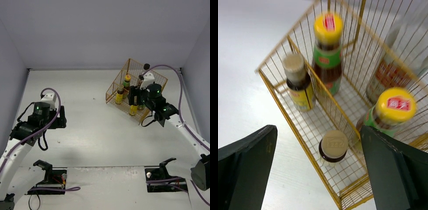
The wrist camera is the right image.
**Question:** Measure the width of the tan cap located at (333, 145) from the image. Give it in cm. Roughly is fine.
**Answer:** 3 centimetres

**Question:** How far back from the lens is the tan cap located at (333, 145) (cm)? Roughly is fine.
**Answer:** 18 centimetres

